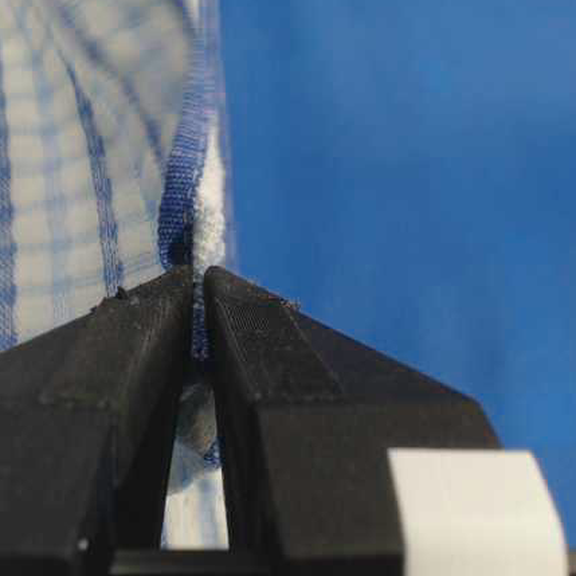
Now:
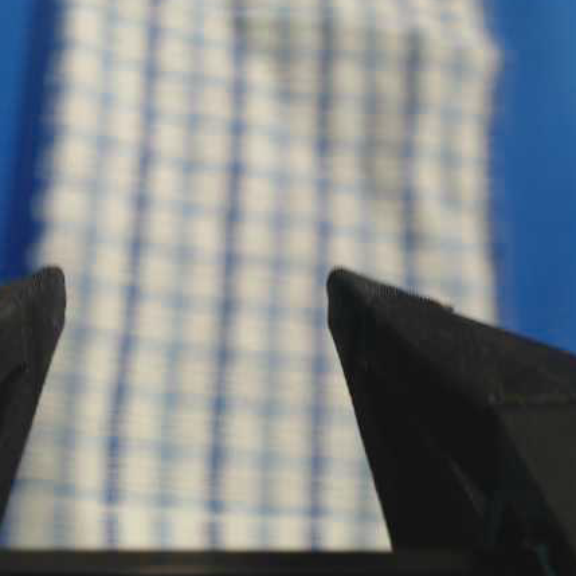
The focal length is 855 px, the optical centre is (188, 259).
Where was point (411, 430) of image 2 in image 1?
on the gripper
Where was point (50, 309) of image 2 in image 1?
on the gripper
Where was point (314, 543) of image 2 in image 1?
hidden
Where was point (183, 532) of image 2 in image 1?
out of view
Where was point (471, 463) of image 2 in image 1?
on the gripper
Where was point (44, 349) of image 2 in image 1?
on the gripper
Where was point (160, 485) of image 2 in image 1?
out of view
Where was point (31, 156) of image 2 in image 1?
out of view
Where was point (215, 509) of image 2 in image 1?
out of view
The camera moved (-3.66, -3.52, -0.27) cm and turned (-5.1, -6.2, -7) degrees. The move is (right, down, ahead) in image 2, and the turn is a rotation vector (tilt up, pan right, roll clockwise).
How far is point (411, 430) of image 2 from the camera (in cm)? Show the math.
Same point in image 1: it moves with the camera, so can't triangulate
Depth by eye ~ 13.4 cm
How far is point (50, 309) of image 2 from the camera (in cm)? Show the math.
Same point in image 1: it moves with the camera, so can't triangulate
Depth by eye ~ 15.4 cm
